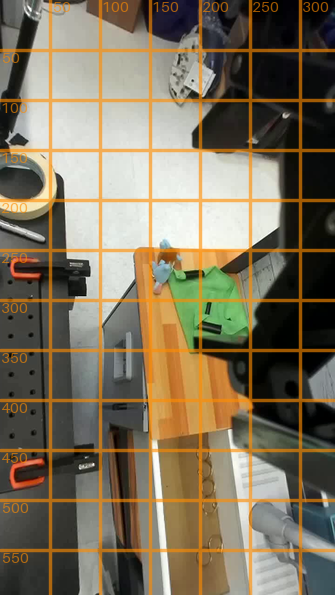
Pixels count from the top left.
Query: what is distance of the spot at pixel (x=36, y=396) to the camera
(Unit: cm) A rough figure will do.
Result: approximately 59cm
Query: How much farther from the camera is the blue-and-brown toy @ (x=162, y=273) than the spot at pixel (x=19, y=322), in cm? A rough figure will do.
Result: approximately 11cm
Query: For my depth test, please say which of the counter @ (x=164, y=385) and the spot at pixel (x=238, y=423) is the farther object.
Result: the counter @ (x=164, y=385)
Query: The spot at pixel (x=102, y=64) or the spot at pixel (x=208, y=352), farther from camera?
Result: the spot at pixel (x=102, y=64)
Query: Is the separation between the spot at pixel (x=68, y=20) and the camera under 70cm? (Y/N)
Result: N
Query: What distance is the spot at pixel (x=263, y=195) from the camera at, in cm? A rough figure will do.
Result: approximately 168cm
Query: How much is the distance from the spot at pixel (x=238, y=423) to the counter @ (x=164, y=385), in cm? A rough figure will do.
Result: approximately 58cm
